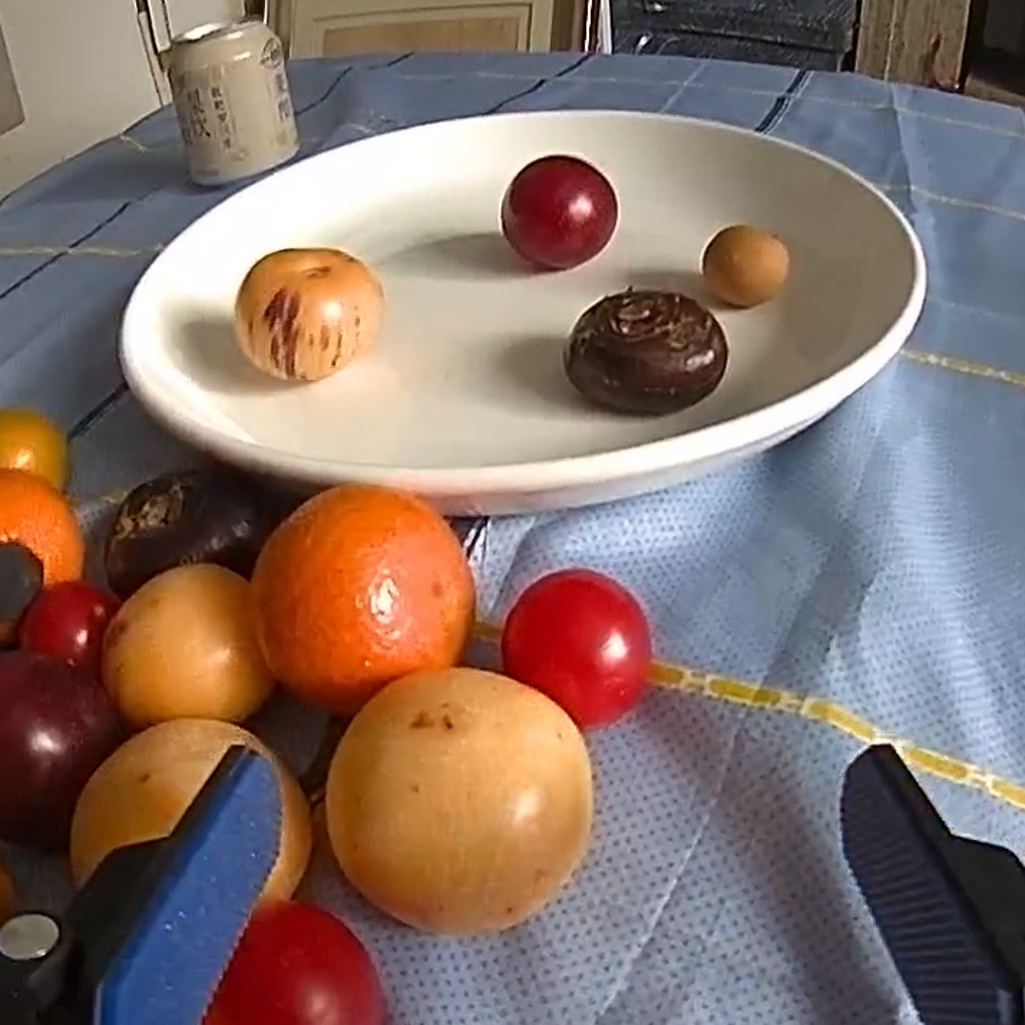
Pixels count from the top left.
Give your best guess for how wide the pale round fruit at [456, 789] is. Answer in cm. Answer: 4.3 cm
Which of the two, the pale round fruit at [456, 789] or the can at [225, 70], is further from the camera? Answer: the can
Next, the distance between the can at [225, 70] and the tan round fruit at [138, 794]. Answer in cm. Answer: 40.4 cm
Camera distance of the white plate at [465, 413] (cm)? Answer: 24.9 cm
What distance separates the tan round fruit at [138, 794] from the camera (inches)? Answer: 5.2 in
